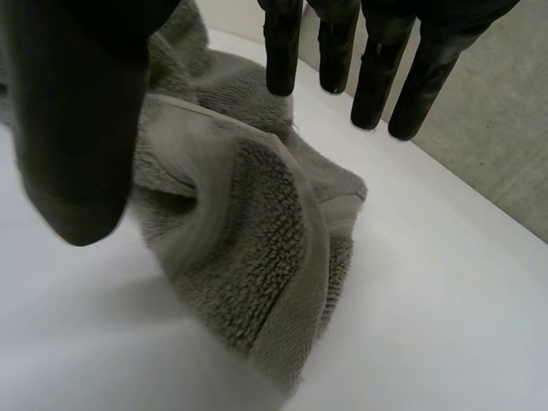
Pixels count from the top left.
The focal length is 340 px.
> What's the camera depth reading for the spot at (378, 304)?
12.2 in
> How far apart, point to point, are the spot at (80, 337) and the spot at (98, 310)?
0.8 in
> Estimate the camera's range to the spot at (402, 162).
20.4 in
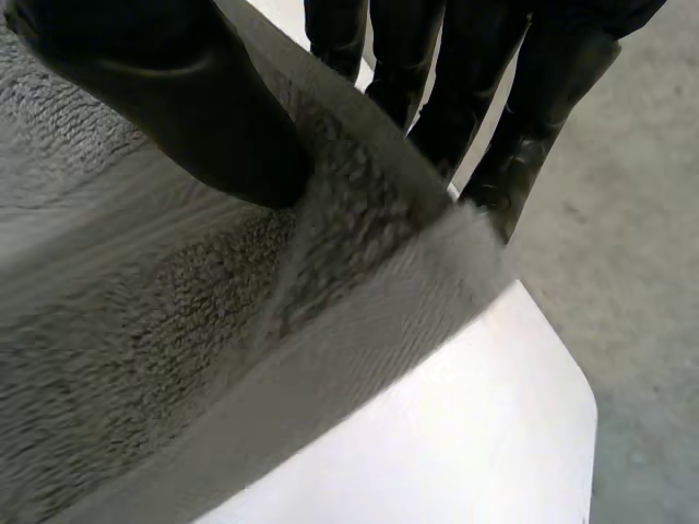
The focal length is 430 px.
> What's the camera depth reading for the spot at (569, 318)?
23.0 in
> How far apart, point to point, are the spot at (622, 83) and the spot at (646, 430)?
17.6 in
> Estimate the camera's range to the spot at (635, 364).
21.9 in
